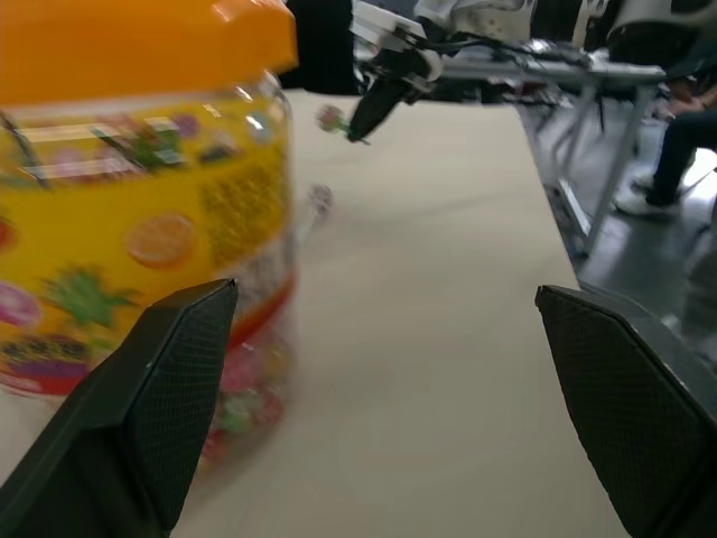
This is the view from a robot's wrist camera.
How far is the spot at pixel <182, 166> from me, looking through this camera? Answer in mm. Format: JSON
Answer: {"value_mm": 120}
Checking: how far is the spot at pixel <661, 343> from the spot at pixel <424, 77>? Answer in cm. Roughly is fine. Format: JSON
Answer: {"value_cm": 34}
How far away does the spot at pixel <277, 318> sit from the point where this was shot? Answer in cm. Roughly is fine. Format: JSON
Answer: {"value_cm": 19}
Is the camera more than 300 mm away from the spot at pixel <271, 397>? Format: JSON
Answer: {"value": false}
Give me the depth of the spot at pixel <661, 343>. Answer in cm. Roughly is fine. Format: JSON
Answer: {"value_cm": 7}
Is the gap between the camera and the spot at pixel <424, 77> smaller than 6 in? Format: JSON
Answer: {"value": false}
